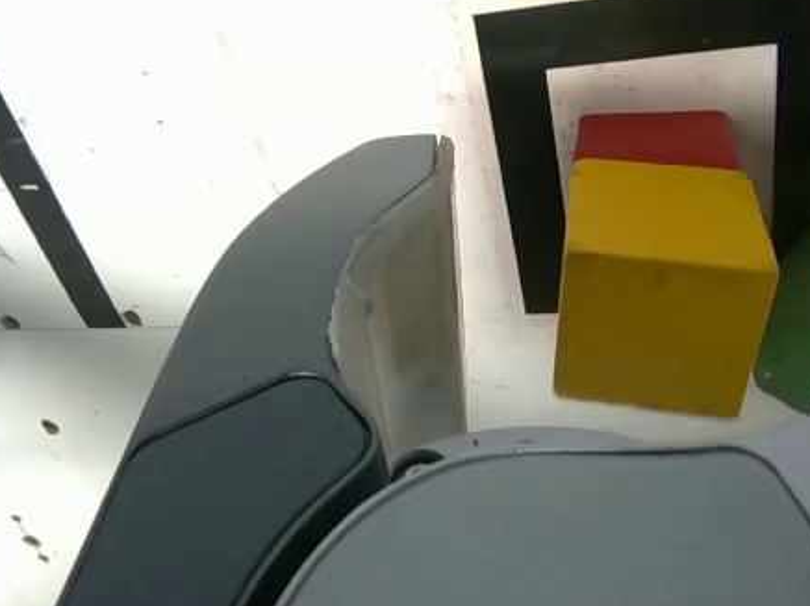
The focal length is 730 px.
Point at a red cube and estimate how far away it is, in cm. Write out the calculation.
Pixel: (655, 136)
Edges: (577, 134), (737, 140)
Size in the image = √((737 - 577)² + (140 - 134)²) = 160 px
Real size ≈ 4.0 cm
Depth = focal length · real size / size in the image = 730 · 4.0 / 160 = 18.2 cm
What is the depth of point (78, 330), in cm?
31.0
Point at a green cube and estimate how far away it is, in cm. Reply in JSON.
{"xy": [807, 314], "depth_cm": 19.6}
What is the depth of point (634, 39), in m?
0.197
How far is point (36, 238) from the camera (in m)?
0.285
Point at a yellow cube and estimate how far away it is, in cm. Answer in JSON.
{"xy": [664, 286], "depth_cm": 14.1}
